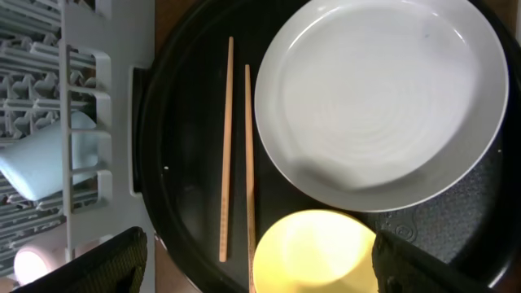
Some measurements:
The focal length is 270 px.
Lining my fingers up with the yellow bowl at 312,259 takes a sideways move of 0.052 m right.
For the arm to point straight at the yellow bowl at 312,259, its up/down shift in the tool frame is 0.136 m down.
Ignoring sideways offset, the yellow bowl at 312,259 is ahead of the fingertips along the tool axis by 0.116 m.
